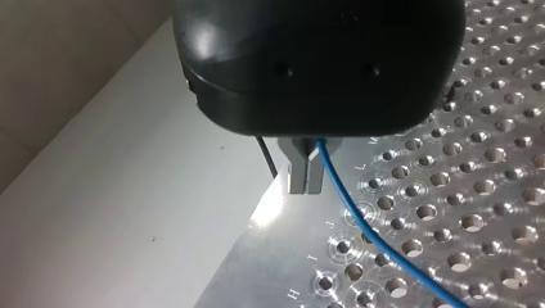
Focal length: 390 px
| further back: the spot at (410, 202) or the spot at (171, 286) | the spot at (171, 286) |
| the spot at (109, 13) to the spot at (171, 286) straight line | 6 ft |
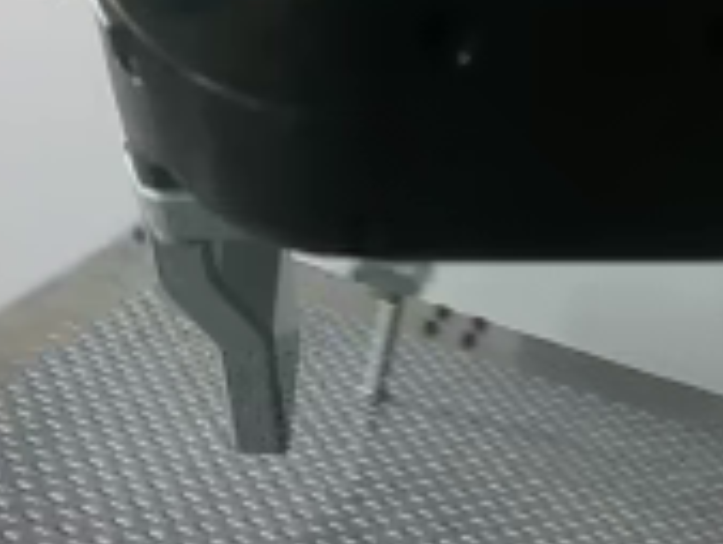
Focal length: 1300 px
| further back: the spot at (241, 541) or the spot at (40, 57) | the spot at (40, 57) |
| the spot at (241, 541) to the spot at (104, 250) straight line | 1 ft |
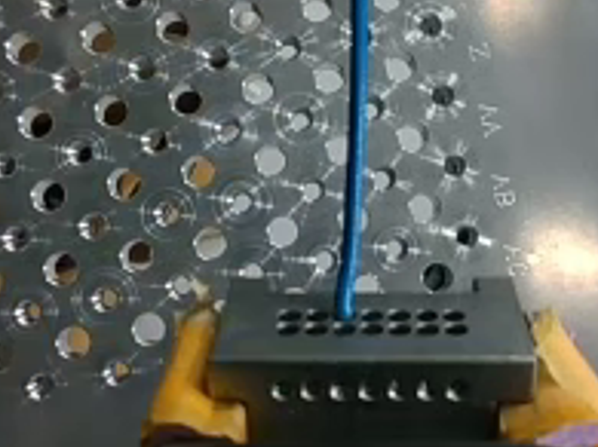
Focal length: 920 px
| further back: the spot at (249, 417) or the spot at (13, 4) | the spot at (13, 4) |
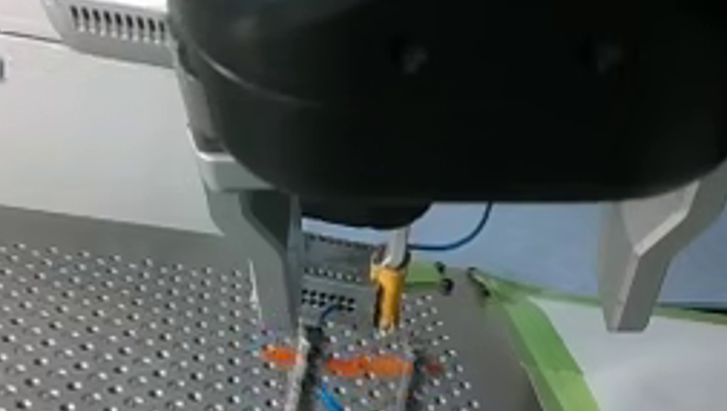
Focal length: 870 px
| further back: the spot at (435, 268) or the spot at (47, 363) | the spot at (435, 268) |
